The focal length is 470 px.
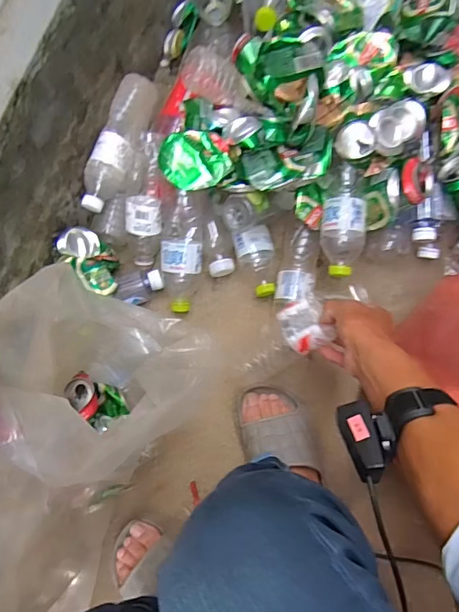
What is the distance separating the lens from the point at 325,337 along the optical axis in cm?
60.8

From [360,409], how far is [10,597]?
351 mm

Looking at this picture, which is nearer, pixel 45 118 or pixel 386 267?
pixel 45 118

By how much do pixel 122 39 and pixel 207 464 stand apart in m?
0.674

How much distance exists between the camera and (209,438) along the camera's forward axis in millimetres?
750

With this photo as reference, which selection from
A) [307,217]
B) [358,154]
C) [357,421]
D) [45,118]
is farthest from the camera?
[307,217]

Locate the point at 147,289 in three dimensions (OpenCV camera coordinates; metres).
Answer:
(-0.134, -0.028, 0.762)

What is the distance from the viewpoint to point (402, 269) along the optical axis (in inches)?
30.83

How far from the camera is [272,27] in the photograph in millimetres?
752

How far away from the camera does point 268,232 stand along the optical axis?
2.594 feet

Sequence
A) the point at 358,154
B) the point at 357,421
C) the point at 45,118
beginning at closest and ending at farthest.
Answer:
the point at 357,421, the point at 45,118, the point at 358,154

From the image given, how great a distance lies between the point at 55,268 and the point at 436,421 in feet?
1.223

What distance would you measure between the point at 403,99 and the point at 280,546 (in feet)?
2.177

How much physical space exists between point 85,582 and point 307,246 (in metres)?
0.601

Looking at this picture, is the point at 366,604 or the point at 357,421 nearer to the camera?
the point at 366,604

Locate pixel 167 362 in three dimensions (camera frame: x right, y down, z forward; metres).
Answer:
(-0.072, 0.067, 0.545)

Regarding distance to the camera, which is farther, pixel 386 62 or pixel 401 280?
pixel 401 280

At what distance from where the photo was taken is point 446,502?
344 millimetres

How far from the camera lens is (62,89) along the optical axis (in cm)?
60.2

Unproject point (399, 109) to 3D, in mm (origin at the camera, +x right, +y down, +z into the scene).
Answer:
(247, -285, 676)

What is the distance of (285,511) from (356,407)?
0.195m

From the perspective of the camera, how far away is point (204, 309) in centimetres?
78.2

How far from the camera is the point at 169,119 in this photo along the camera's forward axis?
767 millimetres
